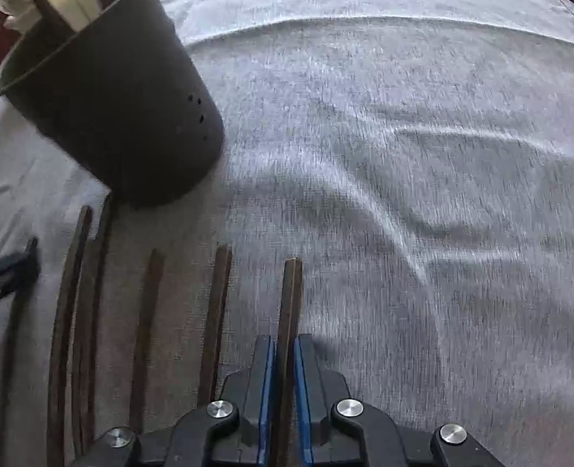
How far is point (x=499, y=293) from me, looking through this camera?
about 4.6 inches
Is the distance from the camera to point (x=350, y=411) greater than the distance to point (x=59, y=193)?
no
i need the depth for point (x=221, y=283)
about 5.5 inches
